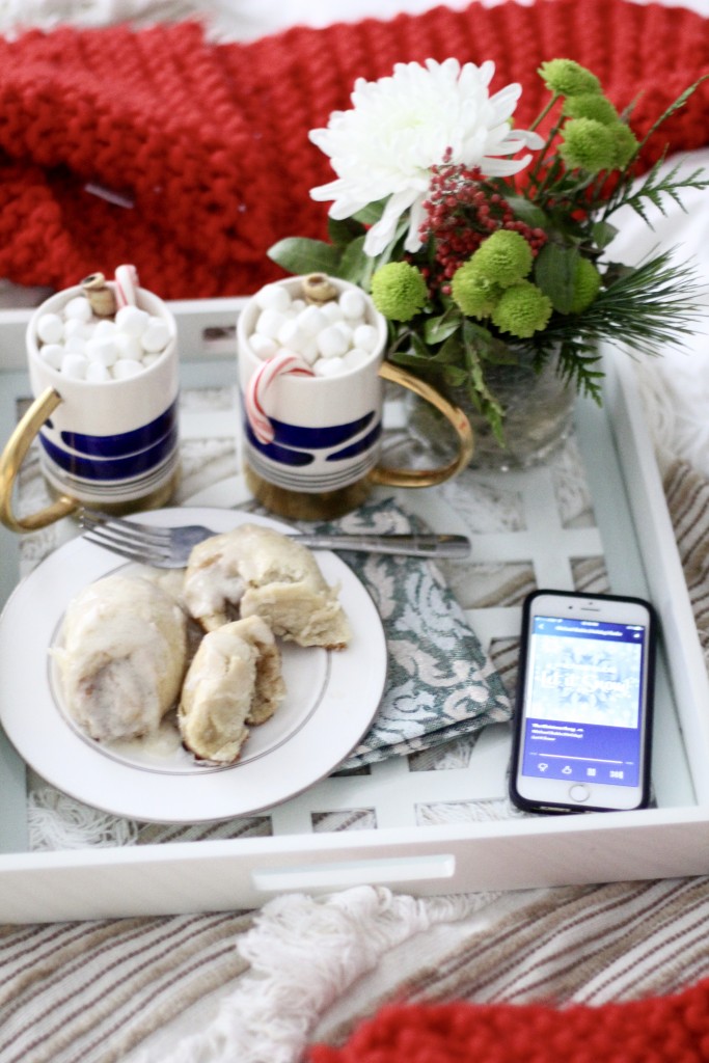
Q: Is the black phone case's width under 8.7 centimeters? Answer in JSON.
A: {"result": true}
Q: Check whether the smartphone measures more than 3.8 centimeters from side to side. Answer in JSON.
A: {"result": true}
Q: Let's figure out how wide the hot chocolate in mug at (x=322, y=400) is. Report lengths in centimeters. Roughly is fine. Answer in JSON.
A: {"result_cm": 12}
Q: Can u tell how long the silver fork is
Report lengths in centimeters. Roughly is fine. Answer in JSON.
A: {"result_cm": 19}
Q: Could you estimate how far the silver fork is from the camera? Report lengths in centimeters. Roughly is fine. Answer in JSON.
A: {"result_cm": 98}
